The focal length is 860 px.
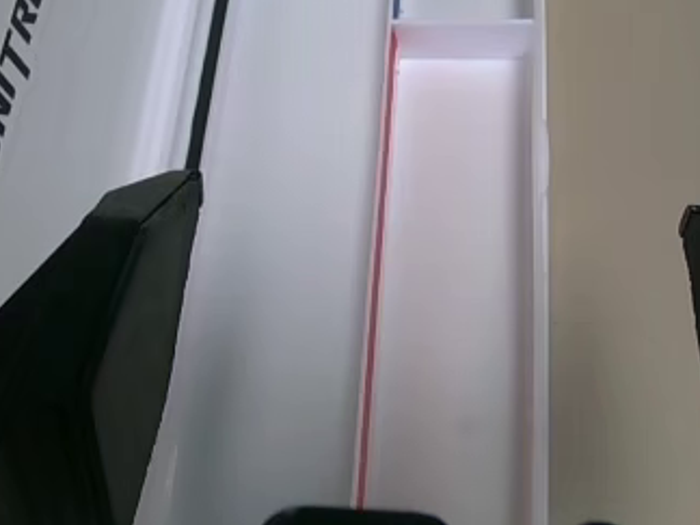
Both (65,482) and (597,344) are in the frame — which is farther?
(597,344)

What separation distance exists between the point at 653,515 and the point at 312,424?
0.072m

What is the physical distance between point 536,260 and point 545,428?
0.037 metres

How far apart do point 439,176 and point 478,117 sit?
1.8 centimetres

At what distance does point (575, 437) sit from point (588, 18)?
0.107m

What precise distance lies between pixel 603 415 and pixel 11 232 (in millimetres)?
125

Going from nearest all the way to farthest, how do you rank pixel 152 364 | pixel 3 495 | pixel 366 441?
1. pixel 3 495
2. pixel 152 364
3. pixel 366 441

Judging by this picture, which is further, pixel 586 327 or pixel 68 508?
pixel 586 327

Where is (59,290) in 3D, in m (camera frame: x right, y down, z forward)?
(-0.031, 0.003, 0.093)

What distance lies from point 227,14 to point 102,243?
0.140 metres

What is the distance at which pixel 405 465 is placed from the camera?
182 mm

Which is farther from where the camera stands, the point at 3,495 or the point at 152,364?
the point at 152,364

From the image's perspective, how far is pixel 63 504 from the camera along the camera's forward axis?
8.6 cm

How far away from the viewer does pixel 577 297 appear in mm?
192

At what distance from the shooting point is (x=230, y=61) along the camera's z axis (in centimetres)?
22.1

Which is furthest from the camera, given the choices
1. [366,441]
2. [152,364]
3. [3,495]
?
[366,441]

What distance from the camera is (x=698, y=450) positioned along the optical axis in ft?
0.579

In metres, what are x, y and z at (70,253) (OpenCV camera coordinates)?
(-0.031, -0.001, 0.097)

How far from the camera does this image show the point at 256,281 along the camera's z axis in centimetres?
20.0

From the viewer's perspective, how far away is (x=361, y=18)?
221mm

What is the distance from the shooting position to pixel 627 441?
0.179m

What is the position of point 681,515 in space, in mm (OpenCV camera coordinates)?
(67, 51, 173)

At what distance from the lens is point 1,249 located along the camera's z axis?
15.9 cm
